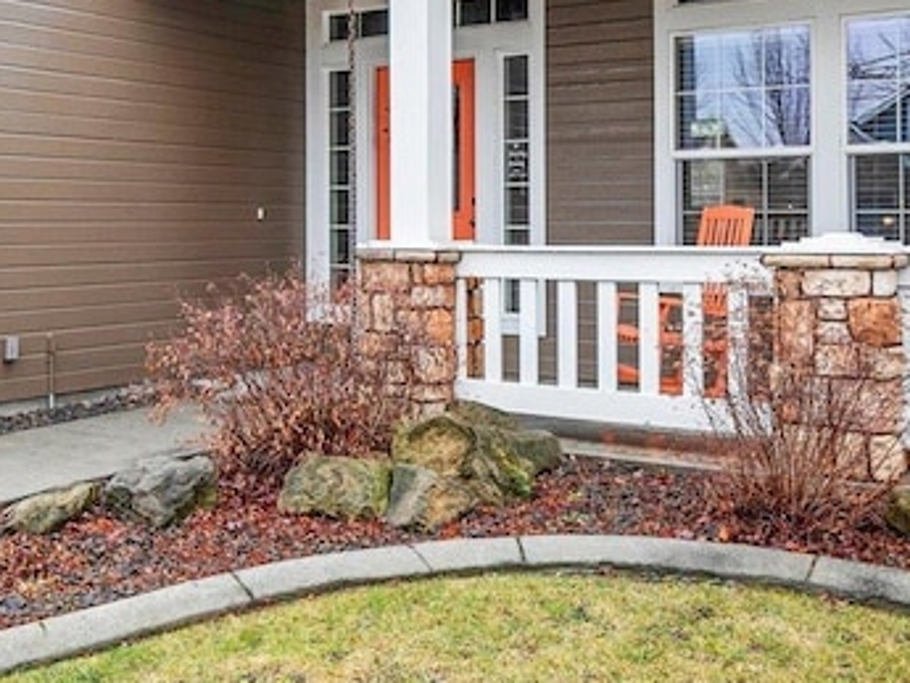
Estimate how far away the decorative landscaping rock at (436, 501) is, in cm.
447.7
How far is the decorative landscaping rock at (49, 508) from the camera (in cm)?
448.0
